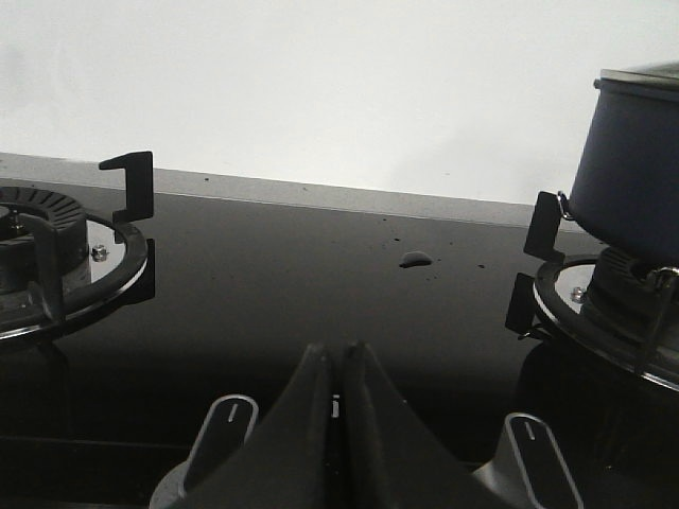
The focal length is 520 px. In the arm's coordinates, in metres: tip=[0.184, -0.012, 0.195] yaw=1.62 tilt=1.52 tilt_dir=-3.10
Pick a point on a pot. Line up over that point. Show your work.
Pot: at (631, 158)
Spot straight below the gripper: below the picture
Error right in the picture ~ 0.155 m
Error up in the picture ~ 0.175 m
Picture right, in the arm's axes = (cos(yaw), sin(yaw)) = (cos(1.62), sin(1.62)) = (-0.049, 0.999)
Picture up, in the arm's axes = (-sin(yaw), cos(yaw)) = (-0.999, -0.049)
Move = error right * picture right + error up * picture up = 0.155 * (-0.049, 0.999) + 0.175 * (-0.999, -0.049) = (-0.182, 0.146) m
New position = tip + move = (0.184, -0.012) + (-0.182, 0.146) = (0.002, 0.134) m
Length of the move = sqrt((-0.182)**2 + 0.146**2) = 0.233 m
Already lined up (within 0.02 m)? 0.233 >= 0.02, so no
